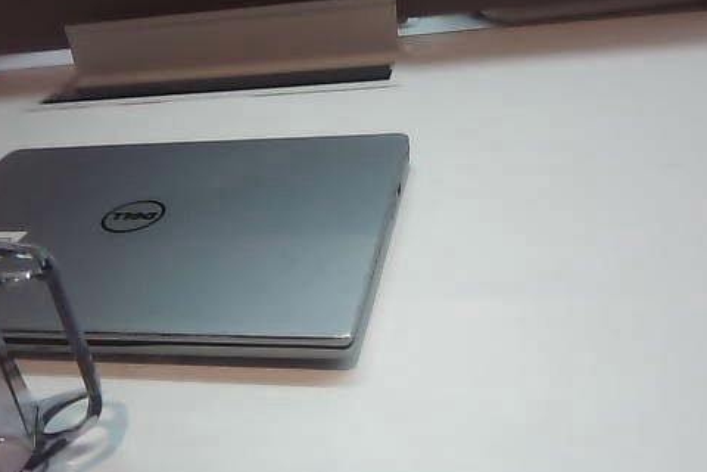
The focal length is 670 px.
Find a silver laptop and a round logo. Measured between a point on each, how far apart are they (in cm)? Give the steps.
Silver laptop: at (230, 250), depth: about 37.6 cm
Round logo: at (128, 217), depth: about 42.2 cm
Offset across the image: about 7.6 cm
Depth offset = 42.2 - 37.6 = 4.6 cm
Distance = sqrt(offset across the image^2 + depth offset^2) = sqrt(7.6^2 + 4.6^2) = 8.9 cm
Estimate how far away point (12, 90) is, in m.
0.759
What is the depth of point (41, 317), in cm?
34.6
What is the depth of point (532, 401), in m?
0.282
